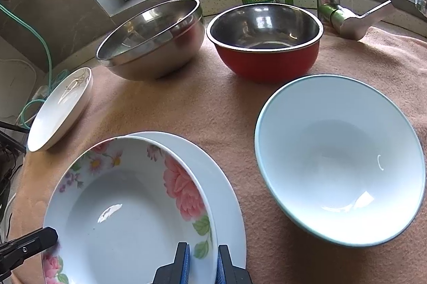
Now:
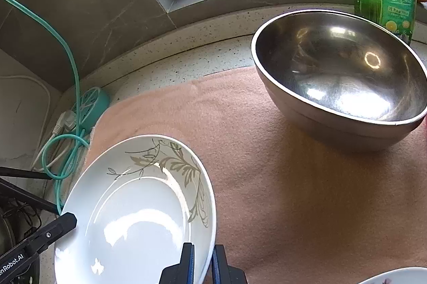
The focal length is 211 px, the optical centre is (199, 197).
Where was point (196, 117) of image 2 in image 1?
[98, 82]
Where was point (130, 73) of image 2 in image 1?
[90, 60]
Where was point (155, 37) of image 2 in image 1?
[104, 34]
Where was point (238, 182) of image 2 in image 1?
[98, 110]
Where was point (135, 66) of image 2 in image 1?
[92, 54]
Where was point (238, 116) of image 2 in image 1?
[114, 78]
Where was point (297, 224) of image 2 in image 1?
[112, 125]
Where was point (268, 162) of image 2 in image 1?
[114, 98]
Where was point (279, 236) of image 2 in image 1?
[103, 132]
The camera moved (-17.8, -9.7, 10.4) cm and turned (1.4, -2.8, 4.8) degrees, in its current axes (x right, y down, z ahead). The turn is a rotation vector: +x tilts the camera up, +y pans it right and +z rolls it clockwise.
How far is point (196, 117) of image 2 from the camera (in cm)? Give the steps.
Match in image 1: (98, 82)
Lens distortion: too large to triangulate
Estimated depth ≈ 21.2 cm
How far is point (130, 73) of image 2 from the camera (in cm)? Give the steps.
Match in image 1: (90, 60)
Lens distortion: too large to triangulate
Estimated depth ≈ 36.9 cm
